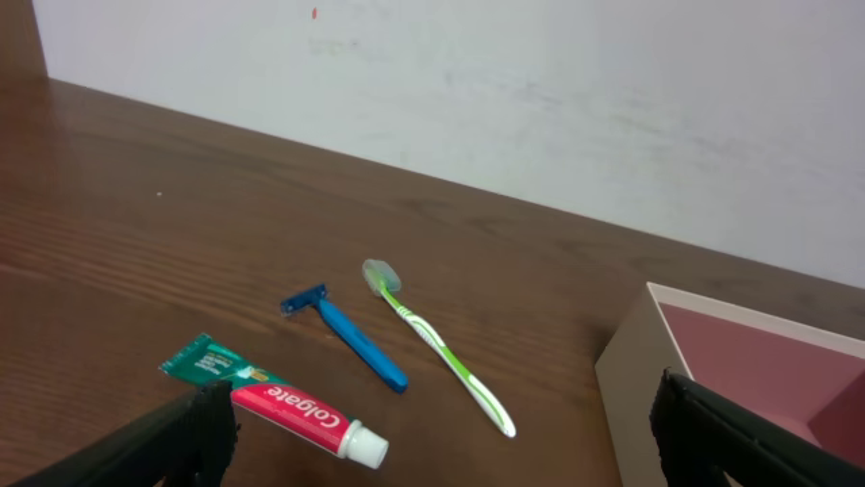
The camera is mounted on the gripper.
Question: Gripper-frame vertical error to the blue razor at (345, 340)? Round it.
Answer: down 0.13 m

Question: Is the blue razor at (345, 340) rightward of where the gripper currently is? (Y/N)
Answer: N

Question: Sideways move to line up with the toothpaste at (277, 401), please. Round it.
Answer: left 0.09 m

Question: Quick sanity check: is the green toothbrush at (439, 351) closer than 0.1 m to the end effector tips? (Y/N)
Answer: N

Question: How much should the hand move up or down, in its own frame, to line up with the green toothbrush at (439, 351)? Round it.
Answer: down 0.15 m

